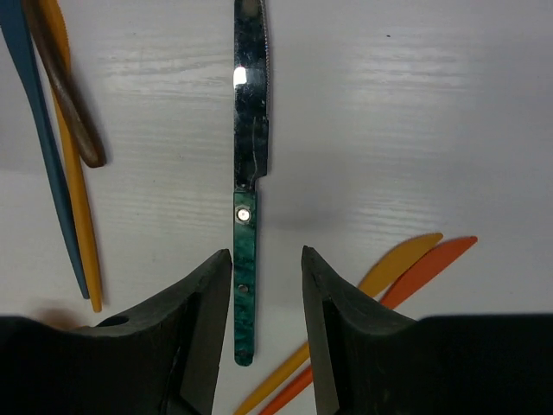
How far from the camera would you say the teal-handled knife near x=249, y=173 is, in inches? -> Its depth is about 6.8 inches.
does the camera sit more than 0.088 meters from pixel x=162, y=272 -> Yes.
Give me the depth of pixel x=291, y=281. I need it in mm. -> Somewhere near 202 millimeters.
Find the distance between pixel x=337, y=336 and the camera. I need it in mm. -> 64 millimeters.
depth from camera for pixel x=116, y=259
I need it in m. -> Depth: 0.211 meters.
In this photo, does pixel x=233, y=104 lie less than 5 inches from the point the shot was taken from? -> No.
